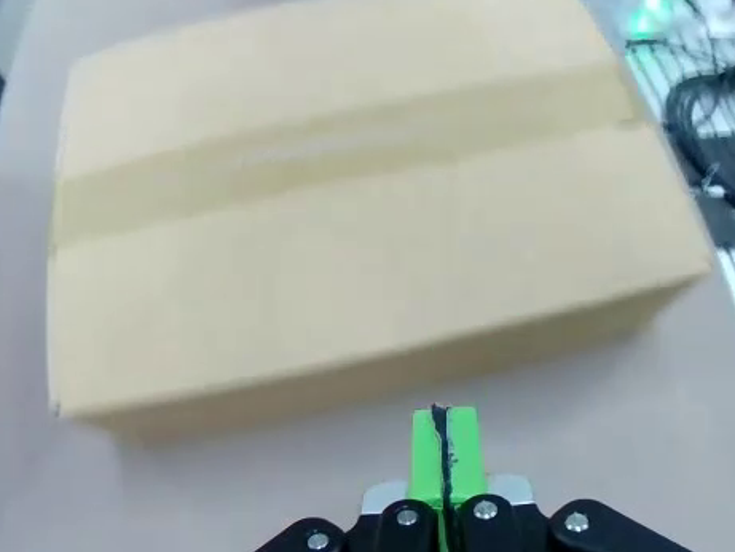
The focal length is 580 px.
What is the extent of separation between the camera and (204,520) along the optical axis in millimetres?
330

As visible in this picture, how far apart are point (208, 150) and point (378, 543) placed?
264 millimetres

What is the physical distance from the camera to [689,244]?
275 millimetres

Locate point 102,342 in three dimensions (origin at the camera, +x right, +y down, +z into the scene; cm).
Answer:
(-13.6, 3.3, 27.4)

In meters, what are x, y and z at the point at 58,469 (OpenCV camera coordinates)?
(-0.216, 0.133, 0.346)

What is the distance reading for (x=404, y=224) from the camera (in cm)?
28.7

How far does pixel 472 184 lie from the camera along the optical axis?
29.4 centimetres

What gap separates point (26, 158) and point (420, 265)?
1.289 feet

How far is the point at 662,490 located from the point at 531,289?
0.582 ft

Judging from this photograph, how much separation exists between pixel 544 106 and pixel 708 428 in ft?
0.782

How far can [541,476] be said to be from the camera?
1.081 feet

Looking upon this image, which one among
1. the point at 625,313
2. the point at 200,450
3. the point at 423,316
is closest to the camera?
the point at 423,316

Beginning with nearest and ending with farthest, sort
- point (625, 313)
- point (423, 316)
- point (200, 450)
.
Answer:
1. point (423, 316)
2. point (625, 313)
3. point (200, 450)

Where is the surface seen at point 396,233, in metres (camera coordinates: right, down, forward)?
(0.014, -0.021, 0.285)

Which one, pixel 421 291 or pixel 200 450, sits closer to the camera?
pixel 421 291

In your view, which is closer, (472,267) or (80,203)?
(472,267)

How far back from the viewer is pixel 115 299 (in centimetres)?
28.2

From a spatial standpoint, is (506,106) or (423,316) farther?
(506,106)

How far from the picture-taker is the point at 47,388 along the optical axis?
36.9cm

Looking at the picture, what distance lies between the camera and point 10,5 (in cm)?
191.3

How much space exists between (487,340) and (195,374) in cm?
14.3

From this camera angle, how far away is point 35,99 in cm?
48.4

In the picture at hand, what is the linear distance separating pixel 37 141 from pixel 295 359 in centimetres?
37.2
